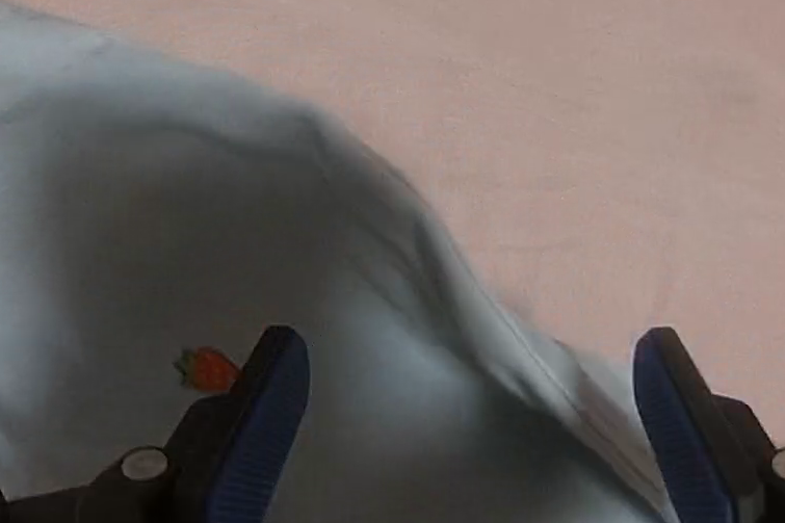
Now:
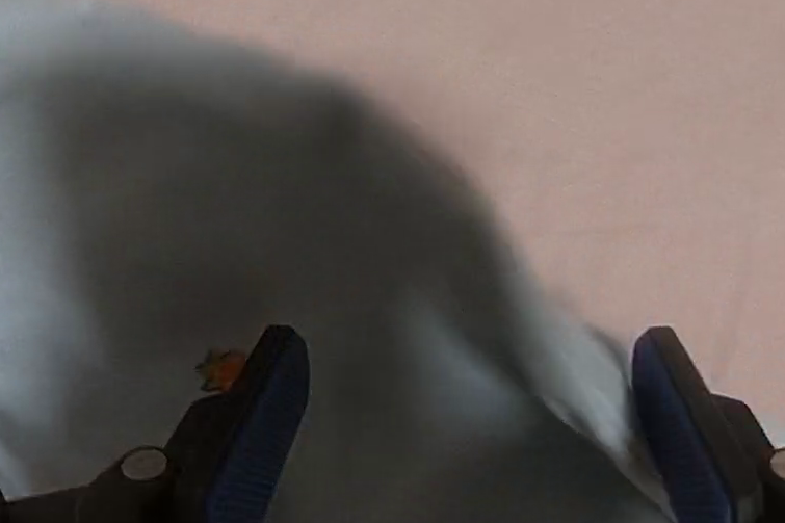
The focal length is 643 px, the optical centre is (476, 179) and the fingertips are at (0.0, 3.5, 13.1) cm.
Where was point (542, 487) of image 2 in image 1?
[493, 468]
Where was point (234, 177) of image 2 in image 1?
[217, 192]
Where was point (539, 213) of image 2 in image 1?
[477, 230]
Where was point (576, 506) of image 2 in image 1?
[524, 486]
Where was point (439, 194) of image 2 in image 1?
[397, 211]
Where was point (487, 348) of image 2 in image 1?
[447, 347]
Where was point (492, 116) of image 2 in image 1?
[437, 144]
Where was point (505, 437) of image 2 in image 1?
[463, 425]
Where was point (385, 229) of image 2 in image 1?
[344, 241]
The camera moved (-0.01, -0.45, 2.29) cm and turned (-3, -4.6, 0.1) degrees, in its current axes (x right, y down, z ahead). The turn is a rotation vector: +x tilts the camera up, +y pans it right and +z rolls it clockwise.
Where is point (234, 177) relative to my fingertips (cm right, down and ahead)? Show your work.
In image 1: (217, 192)
Lens distortion: too large to triangulate
Depth ≈ 14.4 cm
Right of the camera ≈ -5.7 cm
Down from the camera ≈ 0.0 cm
Offset = (right, down, depth) - fingertips = (-5.7, 0.0, 14.4) - (0.0, 3.5, 13.1) = (-5.7, -3.5, 1.3) cm
Is that point where the fingertips would close? no
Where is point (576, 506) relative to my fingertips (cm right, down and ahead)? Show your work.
In image 1: (524, 486)
Lens distortion: too large to triangulate
Depth ≈ 14.0 cm
Right of the camera ≈ 2.4 cm
Down from the camera ≈ 8.0 cm
Offset = (right, down, depth) - fingertips = (2.4, 8.0, 14.0) - (0.0, 3.5, 13.1) = (2.4, 4.5, 0.9) cm
Is that point where the fingertips would close? no
